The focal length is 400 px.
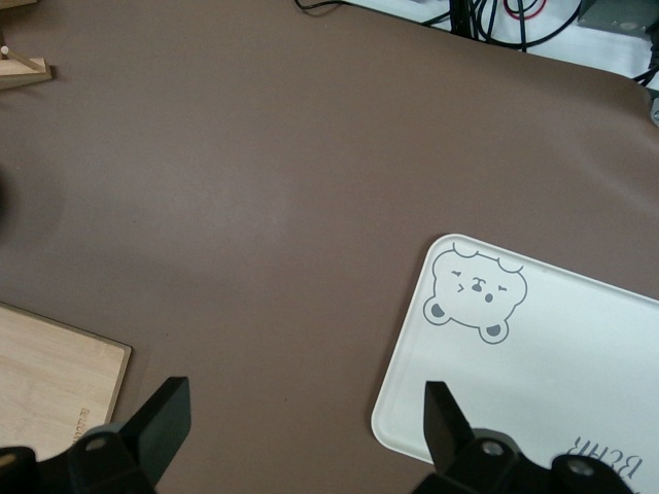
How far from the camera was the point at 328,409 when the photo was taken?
48.3 centimetres

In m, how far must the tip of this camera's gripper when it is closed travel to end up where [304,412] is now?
0.348

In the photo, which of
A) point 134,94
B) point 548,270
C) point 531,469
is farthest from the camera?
point 134,94

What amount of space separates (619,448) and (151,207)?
24.81 inches

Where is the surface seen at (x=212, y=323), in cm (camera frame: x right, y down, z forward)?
(-14.8, 8.9, 49.2)

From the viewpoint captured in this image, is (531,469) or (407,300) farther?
(407,300)

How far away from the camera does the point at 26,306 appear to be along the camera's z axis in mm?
504

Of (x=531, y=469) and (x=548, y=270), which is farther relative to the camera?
(x=548, y=270)

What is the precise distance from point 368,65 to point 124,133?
319 mm

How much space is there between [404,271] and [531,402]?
21.6 cm

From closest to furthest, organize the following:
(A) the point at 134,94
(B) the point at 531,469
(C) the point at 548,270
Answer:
1. (B) the point at 531,469
2. (C) the point at 548,270
3. (A) the point at 134,94

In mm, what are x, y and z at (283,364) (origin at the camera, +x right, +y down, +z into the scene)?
(-60, 139, 487)

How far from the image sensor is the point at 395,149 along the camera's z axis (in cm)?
48.7

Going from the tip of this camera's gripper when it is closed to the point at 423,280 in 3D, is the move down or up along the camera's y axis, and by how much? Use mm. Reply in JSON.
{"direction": "up", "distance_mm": 27}

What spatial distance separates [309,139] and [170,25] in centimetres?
23.2

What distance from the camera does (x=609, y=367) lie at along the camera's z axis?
18.30 inches

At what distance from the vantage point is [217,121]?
1.631 ft

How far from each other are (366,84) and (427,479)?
0.476 meters

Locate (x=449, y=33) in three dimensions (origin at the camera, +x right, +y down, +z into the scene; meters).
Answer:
(0.143, -0.268, 0.486)

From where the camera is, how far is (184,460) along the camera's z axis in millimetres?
490

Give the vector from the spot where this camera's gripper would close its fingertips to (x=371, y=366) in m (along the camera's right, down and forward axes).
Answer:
(0.057, 0.077, 0.318)

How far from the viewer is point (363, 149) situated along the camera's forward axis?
19.22 inches

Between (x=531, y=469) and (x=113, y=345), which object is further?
(x=113, y=345)

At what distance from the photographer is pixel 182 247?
19.52 inches

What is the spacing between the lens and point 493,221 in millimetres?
479

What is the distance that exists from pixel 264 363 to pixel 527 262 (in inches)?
13.38

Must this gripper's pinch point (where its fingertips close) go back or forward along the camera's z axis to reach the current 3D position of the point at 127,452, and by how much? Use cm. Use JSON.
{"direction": "back", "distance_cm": 5.9}
